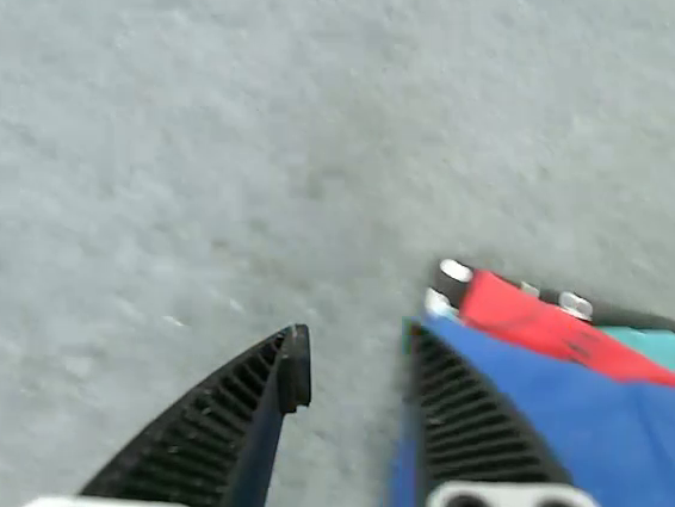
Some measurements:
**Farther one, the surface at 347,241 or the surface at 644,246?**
surface at 644,246

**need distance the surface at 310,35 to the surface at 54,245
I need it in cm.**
19.2

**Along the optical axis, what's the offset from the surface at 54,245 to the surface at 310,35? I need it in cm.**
6.7

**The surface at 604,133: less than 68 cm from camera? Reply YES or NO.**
YES

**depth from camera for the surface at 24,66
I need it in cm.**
28.1

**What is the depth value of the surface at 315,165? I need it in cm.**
31.8

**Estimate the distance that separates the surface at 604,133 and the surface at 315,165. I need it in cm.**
20.9

